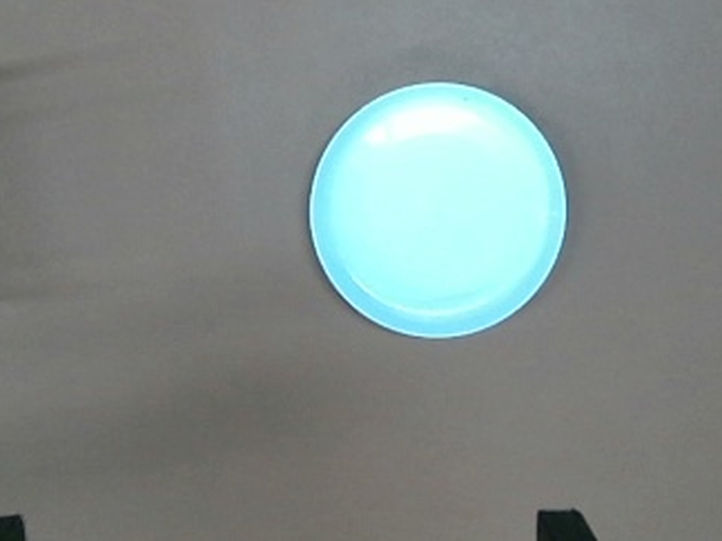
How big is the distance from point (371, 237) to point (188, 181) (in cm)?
14.0

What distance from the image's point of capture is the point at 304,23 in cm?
60.9

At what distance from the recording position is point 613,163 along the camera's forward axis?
0.63 metres

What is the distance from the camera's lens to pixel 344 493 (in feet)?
2.19

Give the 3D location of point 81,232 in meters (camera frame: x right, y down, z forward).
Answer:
(-0.207, -0.028, 0.634)

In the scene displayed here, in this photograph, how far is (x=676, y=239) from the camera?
63.6cm

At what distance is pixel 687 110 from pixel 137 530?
51.9 cm

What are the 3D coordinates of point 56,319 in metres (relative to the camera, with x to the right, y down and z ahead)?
(-0.228, 0.036, 0.645)

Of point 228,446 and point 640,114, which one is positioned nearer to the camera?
point 640,114

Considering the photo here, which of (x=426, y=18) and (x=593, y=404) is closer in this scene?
(x=426, y=18)

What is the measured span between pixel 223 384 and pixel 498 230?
9.22 inches

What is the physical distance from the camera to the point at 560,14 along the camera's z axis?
23.95 inches

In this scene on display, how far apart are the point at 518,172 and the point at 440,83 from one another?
0.282ft

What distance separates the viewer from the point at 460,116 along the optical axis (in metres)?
0.62

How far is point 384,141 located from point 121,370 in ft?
0.86

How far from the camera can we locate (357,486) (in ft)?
2.19

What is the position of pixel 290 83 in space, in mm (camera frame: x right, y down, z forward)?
(-51, -136, 616)

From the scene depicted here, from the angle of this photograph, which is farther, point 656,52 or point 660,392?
point 660,392

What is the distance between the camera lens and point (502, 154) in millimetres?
623

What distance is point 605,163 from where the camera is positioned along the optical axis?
24.67 inches

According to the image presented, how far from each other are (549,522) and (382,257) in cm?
49.4
